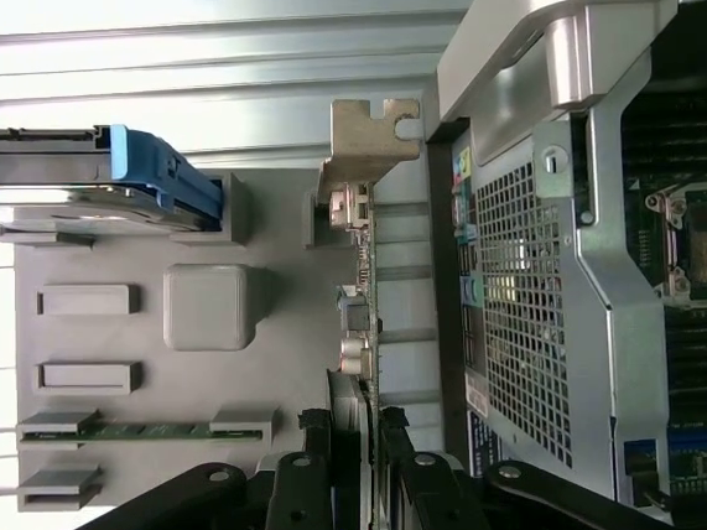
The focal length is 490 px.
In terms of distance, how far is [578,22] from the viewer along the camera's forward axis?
14.6cm

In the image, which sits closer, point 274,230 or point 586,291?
point 586,291

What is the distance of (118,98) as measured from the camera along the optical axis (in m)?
0.301

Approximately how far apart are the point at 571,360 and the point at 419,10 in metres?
0.241

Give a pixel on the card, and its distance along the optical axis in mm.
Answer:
(364, 333), 161 mm

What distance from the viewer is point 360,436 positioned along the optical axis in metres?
0.136

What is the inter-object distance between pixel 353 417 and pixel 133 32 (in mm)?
284

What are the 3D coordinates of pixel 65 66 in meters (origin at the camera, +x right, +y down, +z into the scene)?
(-0.181, -0.124, 0.300)

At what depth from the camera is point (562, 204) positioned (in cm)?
16.2

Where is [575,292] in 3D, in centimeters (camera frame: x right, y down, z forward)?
(7.1, 0.9, 15.8)

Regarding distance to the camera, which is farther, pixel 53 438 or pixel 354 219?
pixel 53 438

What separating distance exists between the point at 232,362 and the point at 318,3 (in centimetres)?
22.9

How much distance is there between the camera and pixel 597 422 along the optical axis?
0.488 ft

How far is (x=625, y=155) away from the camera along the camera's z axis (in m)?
0.293

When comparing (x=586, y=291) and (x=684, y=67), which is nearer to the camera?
(x=586, y=291)

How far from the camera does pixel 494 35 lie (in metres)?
0.174

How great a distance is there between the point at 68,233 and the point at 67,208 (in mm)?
120

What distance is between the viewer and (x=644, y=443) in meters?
0.142
